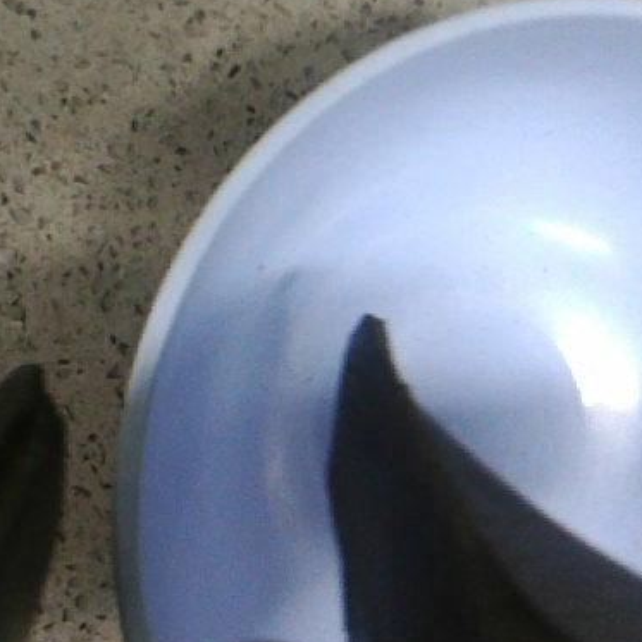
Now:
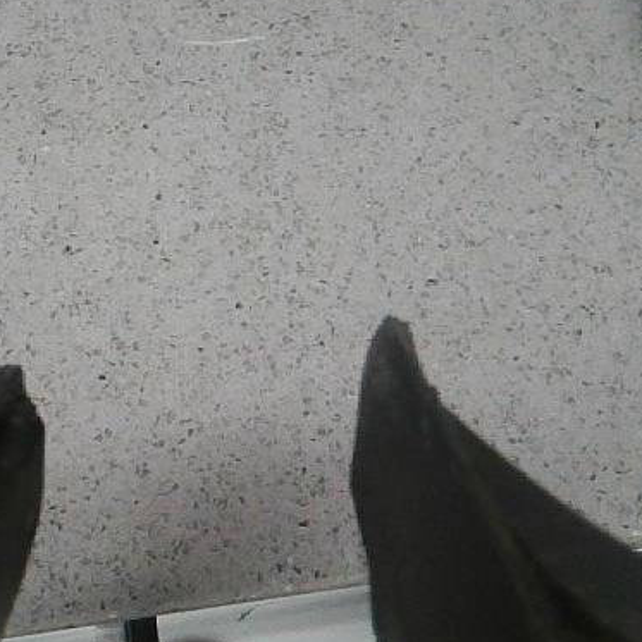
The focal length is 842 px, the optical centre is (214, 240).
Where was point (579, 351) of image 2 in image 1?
out of view
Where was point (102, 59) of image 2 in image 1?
hidden
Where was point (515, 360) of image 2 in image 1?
out of view
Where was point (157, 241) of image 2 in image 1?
out of view
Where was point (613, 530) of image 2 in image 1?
out of view
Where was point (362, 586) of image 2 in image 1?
out of view
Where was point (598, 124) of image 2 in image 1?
out of view
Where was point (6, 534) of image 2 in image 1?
on the gripper
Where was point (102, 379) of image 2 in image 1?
out of view
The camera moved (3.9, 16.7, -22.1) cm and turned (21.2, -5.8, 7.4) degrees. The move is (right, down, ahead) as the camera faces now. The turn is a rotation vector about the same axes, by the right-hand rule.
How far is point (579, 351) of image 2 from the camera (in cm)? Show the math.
In image 1: out of view, so can't triangulate
Depth by eye ≈ 30.0 cm
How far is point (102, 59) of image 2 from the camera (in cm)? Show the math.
In image 1: hidden, so can't triangulate
Depth by eye ≈ 35.2 cm
